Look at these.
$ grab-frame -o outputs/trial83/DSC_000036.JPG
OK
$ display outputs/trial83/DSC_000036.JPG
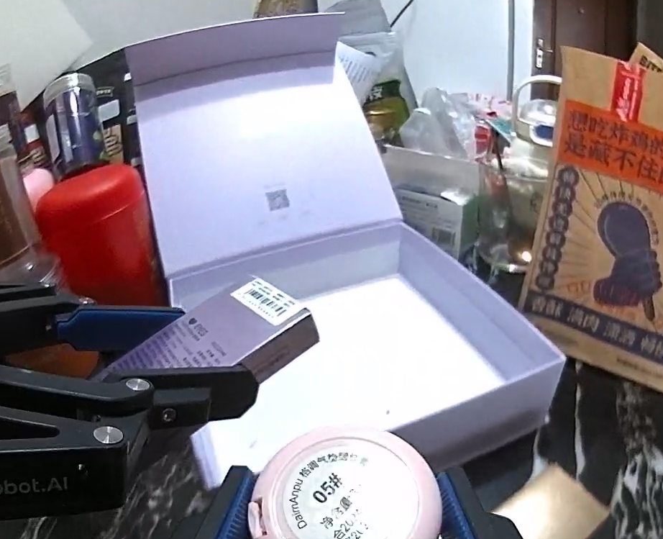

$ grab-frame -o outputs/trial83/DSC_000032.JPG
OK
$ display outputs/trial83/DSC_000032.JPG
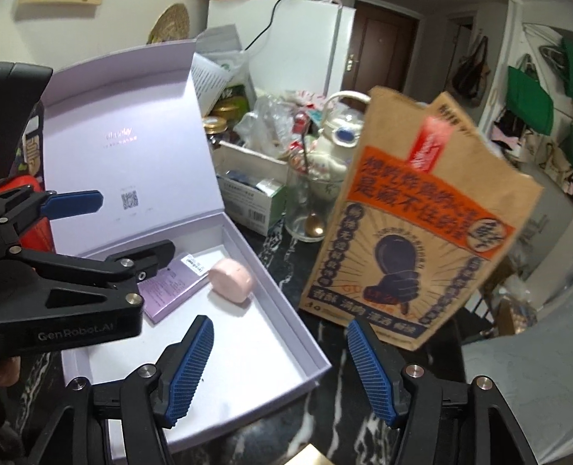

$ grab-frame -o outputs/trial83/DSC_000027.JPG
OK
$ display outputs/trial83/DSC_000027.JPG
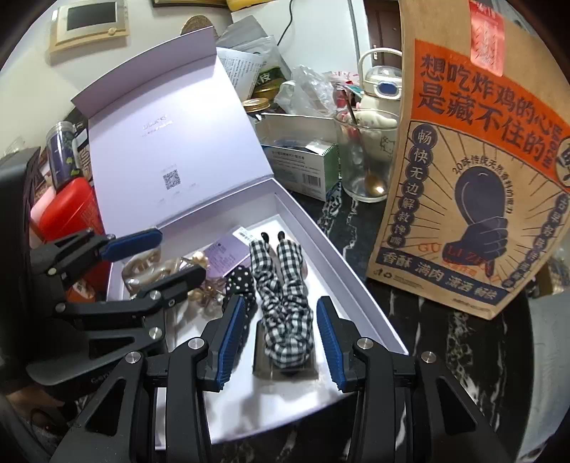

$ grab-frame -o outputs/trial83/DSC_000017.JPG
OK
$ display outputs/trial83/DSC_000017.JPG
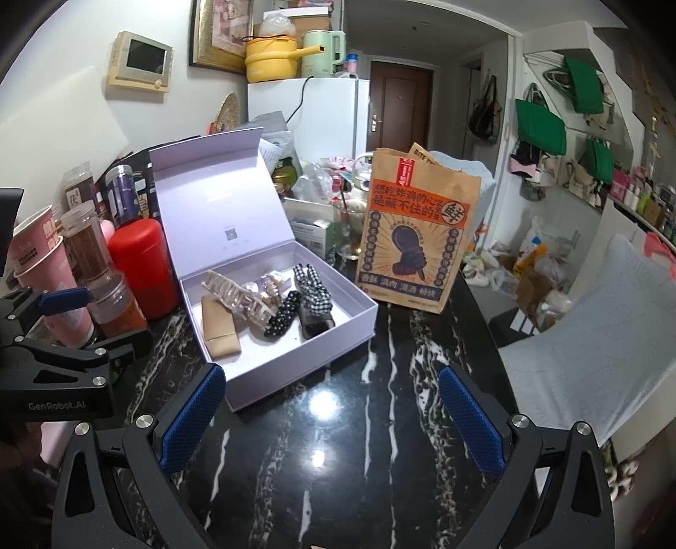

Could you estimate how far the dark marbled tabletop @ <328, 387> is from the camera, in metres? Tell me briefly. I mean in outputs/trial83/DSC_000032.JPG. 0.217 metres.
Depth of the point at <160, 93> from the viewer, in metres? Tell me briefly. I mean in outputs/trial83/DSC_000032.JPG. Maybe 0.274 metres.
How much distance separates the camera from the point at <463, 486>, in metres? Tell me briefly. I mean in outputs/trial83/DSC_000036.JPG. Close to 0.096 metres.
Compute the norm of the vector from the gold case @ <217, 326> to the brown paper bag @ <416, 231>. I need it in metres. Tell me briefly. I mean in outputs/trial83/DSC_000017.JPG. About 0.301 metres.
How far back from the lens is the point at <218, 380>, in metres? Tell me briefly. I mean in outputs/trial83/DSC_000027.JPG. About 0.064 metres.
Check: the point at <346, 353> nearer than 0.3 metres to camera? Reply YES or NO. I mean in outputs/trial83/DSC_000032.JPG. YES
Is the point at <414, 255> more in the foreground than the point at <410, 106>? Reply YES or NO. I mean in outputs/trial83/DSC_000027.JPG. NO
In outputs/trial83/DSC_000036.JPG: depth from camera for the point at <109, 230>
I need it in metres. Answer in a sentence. That's 0.325 metres.
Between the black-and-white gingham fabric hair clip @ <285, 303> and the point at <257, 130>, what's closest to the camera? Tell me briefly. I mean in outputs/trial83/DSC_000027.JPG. Closer: the black-and-white gingham fabric hair clip @ <285, 303>
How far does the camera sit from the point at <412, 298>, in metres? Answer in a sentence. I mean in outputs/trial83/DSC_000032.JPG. Its depth is about 0.211 metres.
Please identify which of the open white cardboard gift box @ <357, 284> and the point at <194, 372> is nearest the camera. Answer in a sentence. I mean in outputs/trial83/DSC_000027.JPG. Pretty sure it's the point at <194, 372>.
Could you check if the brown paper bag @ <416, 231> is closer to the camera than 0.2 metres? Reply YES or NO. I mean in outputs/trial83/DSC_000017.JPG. NO
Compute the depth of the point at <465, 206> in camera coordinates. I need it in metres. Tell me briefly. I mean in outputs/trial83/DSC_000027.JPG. Approximately 0.100 metres.
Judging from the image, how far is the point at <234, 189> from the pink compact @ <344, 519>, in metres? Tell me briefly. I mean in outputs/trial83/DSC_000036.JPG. Roughly 0.339 metres.
